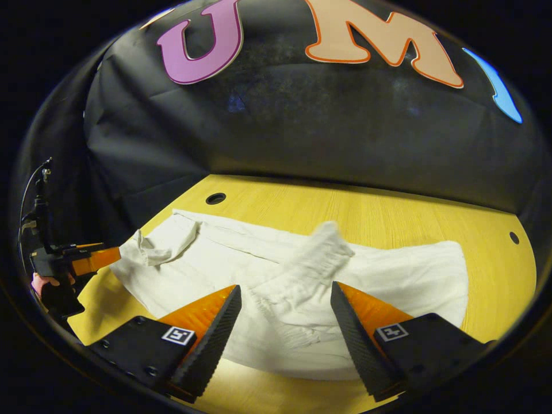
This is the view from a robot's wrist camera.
What's the distance between the spot at pixel (195, 325) and the spot at pixel (221, 213)?
(1) 14.2 inches
(2) 30.0 inches

(1)

Depth reading at the spot at pixel (296, 349)?
(1) 3.4 inches
(2) 6.3 inches
(3) 11.8 inches

(2)

camera-to-spot at pixel (293, 179) minus camera-to-spot at pixel (221, 213)?
(1) 7.9 inches
(2) 3.7 inches
(3) 5.4 inches

(2)

Depth order question: does the spot at pixel (195, 325) come after the spot at pixel (341, 267) going away from the camera?
(1) No
(2) Yes

(1)

camera to the spot at pixel (244, 276) distance pls
(1) 3.2 inches
(2) 10.7 inches
(3) 5.8 inches
(4) 19.6 inches

(2)

What's the z-distance of the spot at pixel (370, 167) from the camera?
(1) 26.2 inches
(2) 15.0 inches

(2)

Roughly how far is the spot at pixel (341, 267) from the spot at pixel (296, 349) in the actual scene?
(1) 14.7 inches
(2) 5.9 inches
(3) 23.0 inches
(4) 9.3 inches

(2)

